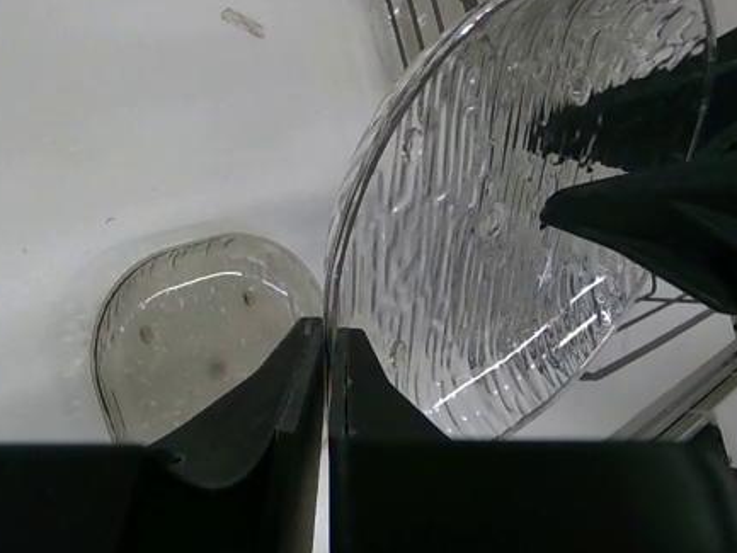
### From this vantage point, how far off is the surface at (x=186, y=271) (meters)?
Approx. 0.371 m

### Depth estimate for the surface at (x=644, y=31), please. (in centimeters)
Approx. 18.6 cm

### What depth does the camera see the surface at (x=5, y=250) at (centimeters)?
Approx. 31.7 cm

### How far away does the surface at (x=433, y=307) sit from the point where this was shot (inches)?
Approx. 7.2 in

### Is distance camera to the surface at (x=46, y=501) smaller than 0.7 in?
No

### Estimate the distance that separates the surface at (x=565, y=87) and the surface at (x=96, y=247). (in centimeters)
Approx. 25.5 cm

